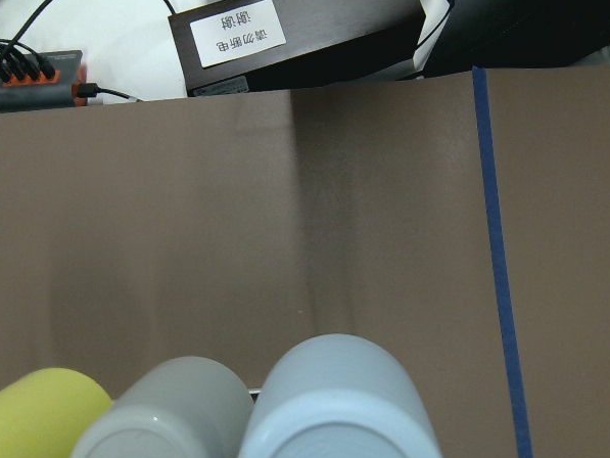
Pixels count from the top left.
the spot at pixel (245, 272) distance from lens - 36 cm.
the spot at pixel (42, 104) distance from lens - 47 cm.
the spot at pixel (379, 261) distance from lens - 35 cm.
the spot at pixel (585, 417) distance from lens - 32 cm.
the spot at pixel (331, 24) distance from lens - 43 cm.
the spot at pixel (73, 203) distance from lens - 37 cm.
